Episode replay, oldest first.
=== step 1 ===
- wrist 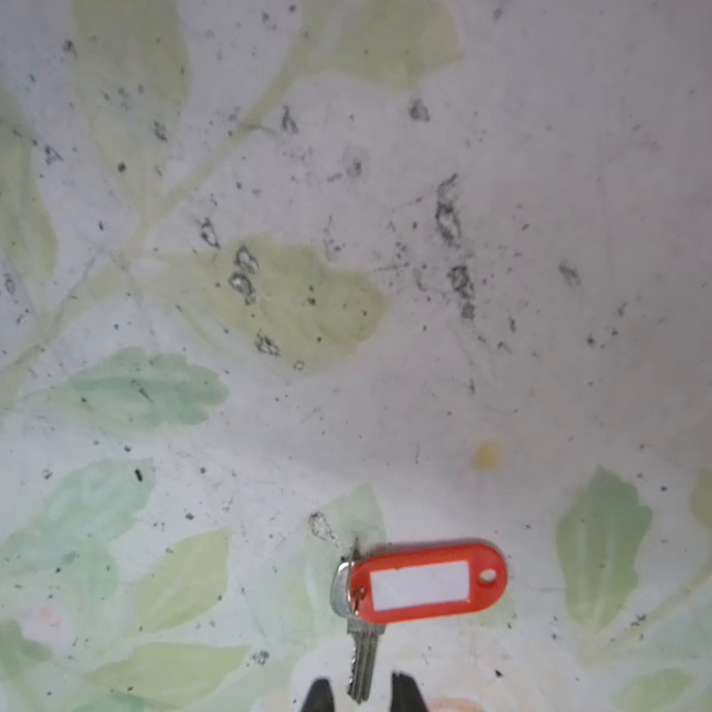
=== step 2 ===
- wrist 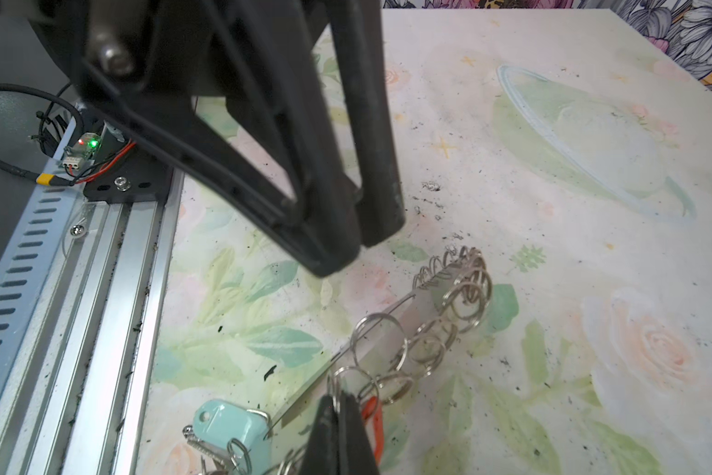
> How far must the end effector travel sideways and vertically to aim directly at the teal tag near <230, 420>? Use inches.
2.6 inches left, 3.9 inches down
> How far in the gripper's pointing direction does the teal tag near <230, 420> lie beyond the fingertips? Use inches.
2.6 inches
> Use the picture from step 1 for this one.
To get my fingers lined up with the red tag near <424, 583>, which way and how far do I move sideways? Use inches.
0.8 inches right
